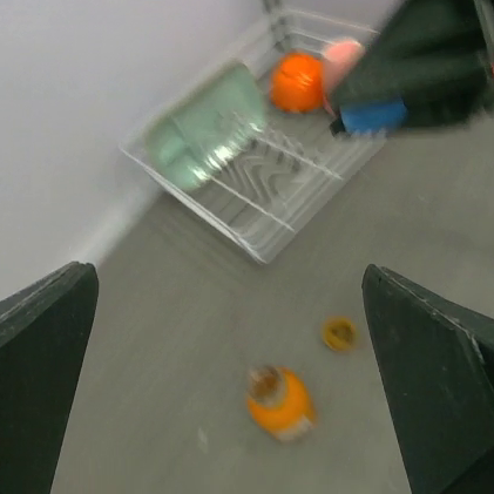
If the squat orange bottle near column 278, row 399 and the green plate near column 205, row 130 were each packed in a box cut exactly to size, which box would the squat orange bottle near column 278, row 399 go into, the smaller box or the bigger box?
the smaller box
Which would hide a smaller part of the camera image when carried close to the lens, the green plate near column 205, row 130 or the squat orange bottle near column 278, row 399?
the squat orange bottle
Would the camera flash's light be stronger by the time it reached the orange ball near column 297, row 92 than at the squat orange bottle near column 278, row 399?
no
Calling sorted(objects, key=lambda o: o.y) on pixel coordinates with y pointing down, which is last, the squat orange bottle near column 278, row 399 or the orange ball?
the squat orange bottle
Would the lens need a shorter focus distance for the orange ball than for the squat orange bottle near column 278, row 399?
no
